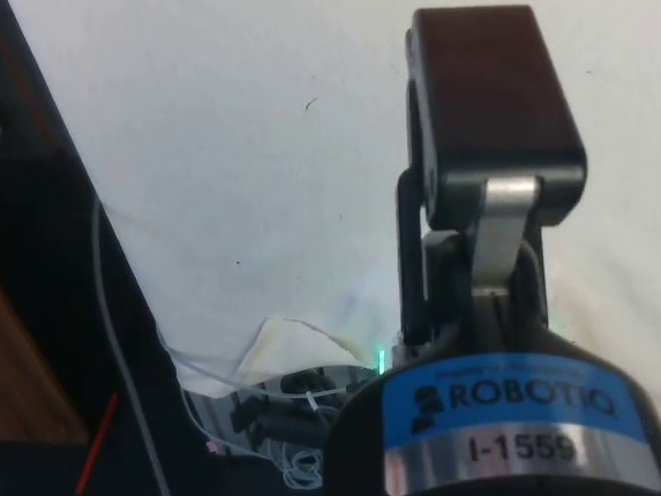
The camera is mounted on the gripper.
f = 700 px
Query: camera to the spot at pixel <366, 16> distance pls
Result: 21.3 in
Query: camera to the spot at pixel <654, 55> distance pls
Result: 21.1 in
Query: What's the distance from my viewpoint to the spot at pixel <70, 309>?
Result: 50.5 in
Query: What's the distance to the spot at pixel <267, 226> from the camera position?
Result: 27.6 in
